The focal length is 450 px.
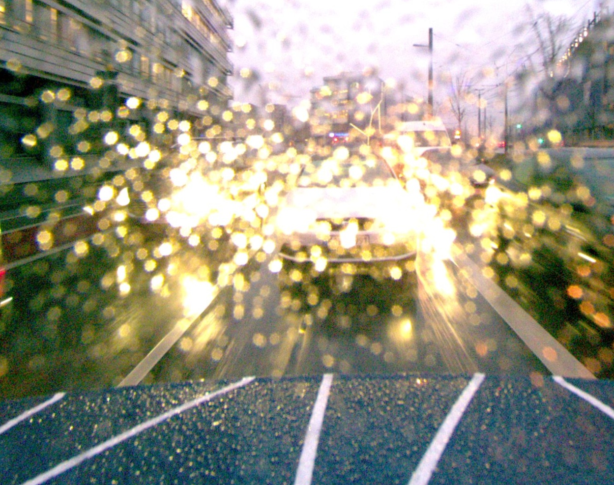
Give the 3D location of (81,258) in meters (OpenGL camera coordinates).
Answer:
(-3.48, -0.19, -7.36)

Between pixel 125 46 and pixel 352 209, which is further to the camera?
pixel 125 46

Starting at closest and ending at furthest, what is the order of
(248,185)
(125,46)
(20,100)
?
1. (248,185)
2. (20,100)
3. (125,46)

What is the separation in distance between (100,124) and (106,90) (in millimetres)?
1456

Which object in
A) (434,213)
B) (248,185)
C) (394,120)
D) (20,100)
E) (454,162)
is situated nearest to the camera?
(248,185)

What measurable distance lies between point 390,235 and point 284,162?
6792 centimetres

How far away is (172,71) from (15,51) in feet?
59.5

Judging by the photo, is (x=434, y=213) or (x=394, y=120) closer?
(x=434, y=213)

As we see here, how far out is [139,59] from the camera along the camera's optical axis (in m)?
26.9

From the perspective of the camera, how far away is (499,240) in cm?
596

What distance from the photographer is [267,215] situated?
11.0 metres

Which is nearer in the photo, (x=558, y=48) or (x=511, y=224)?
(x=511, y=224)

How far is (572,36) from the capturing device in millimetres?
10989

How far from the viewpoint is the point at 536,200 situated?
16.4ft

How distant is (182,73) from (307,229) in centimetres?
3356

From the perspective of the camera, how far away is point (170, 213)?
7.24 m

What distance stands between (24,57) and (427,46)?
23922 millimetres

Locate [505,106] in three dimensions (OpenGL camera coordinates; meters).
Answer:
(25.70, 17.27, -54.13)

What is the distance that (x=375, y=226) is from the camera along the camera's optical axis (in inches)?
218

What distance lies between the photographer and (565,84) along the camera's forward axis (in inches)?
451

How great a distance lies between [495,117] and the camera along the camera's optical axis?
208 feet

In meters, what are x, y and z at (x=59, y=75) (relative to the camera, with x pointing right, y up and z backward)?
(-10.25, 6.92, -18.15)

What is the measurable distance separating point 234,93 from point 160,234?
183 feet
